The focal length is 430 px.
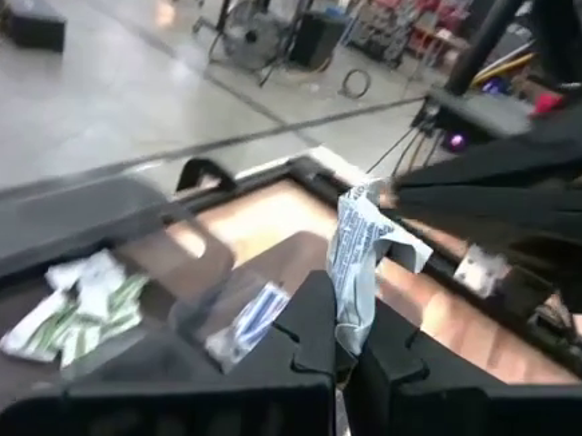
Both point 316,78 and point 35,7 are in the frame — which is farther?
point 316,78

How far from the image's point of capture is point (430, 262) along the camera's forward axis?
59.6 cm

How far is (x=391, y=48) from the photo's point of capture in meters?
5.249

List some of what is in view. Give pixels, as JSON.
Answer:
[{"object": "packet", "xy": [355, 262]}]

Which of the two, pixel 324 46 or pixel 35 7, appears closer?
pixel 35 7

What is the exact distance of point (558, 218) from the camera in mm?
113

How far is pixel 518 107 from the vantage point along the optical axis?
101.7 centimetres

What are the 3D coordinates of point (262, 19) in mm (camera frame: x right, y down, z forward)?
(-267, -1899, 4132)

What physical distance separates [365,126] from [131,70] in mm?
2085

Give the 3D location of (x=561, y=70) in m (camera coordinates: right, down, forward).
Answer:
(0.107, -0.058, 0.168)

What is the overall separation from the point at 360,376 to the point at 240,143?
2853 mm

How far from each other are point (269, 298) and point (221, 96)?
325.0 centimetres

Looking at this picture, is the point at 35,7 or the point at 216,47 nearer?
the point at 35,7

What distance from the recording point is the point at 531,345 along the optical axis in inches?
21.28

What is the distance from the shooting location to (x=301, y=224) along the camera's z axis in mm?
589

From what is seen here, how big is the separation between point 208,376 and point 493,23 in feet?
2.810

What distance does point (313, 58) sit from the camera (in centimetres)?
456.2

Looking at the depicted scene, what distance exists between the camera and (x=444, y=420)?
0.045 meters
